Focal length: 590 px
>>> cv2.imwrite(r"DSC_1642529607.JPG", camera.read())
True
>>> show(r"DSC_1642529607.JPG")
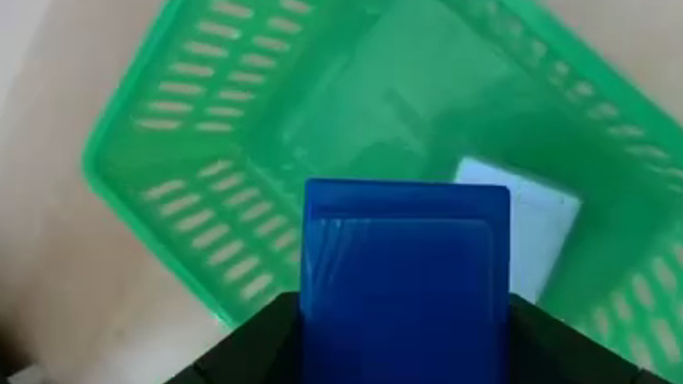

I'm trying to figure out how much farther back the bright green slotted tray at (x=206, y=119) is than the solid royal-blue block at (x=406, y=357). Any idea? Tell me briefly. About 10.3 centimeters.
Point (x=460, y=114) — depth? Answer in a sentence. I'd say 18.8 centimeters.
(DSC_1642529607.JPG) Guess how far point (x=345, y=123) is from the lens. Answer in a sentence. Its depth is about 20.3 centimeters.
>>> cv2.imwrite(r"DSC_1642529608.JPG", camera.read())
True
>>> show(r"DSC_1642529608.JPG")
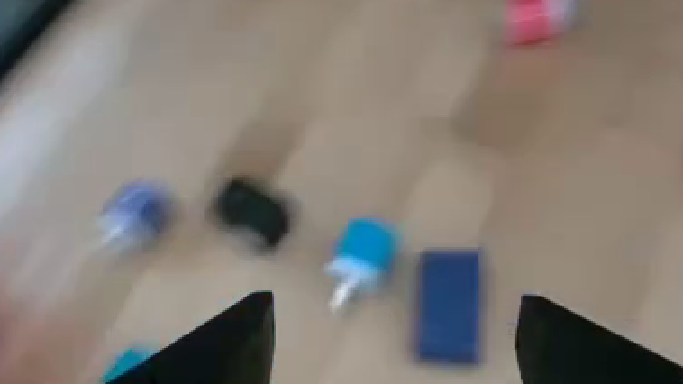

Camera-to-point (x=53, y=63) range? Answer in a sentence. That's 51.6 centimeters.
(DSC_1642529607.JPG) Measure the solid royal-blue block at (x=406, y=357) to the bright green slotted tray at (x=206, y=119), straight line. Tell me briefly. Best guess: 12.7 centimeters.
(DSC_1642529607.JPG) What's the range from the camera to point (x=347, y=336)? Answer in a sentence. The camera is 8.9 centimeters from point (x=347, y=336).
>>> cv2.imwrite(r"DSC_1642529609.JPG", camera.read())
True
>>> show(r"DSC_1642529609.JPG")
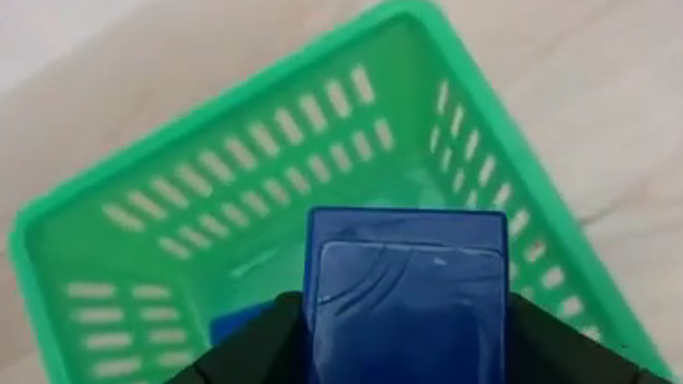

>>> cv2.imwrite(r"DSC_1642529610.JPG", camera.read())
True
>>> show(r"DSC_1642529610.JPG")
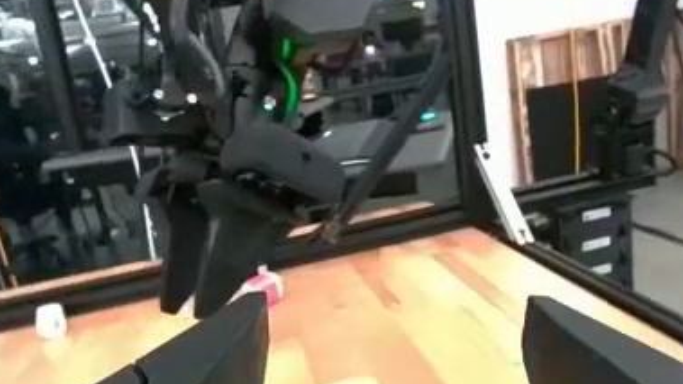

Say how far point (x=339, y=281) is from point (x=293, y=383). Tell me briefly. Best guess: 22.5 centimeters.
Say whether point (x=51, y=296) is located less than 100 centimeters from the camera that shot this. yes
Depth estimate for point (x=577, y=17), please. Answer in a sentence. Point (x=577, y=17) sits about 333.6 centimeters away.
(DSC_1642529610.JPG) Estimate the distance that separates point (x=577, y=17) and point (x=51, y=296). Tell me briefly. ~328.9 centimeters
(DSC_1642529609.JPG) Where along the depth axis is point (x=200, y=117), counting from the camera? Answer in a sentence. The camera is 13.1 centimeters from point (x=200, y=117).
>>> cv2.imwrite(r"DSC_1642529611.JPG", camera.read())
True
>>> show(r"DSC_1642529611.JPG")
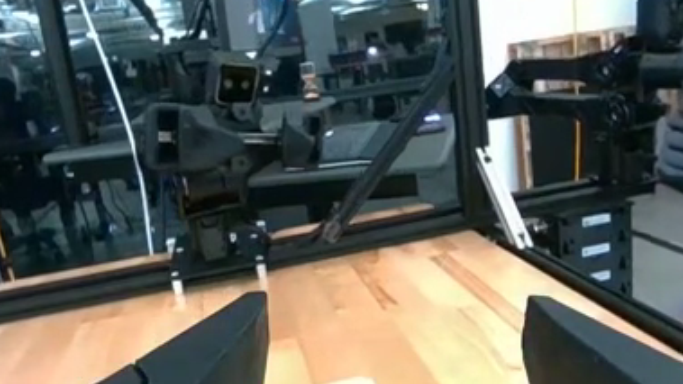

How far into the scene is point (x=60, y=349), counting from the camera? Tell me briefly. Depth: 62.0 centimeters.
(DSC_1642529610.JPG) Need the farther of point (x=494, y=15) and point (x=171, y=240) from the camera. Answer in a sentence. Point (x=494, y=15) is the farther one.
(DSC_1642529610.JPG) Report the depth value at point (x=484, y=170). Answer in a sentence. I'd estimate 78.9 centimeters.
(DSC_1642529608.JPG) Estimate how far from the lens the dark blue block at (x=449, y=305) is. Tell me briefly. Estimated at 31.5 centimeters.
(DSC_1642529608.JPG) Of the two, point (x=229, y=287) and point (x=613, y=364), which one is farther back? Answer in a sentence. I think point (x=229, y=287).
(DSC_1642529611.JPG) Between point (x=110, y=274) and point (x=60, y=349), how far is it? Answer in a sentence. They're about 18.3 centimeters apart.
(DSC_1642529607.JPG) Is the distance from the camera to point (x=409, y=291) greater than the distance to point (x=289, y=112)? no
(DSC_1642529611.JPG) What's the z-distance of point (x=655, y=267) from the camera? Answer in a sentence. Point (x=655, y=267) sits about 279.4 centimeters away.
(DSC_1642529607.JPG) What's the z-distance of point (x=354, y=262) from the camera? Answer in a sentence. Its depth is about 9.1 centimeters.
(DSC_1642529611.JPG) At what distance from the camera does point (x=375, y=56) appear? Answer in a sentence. It's about 351.2 centimeters away.
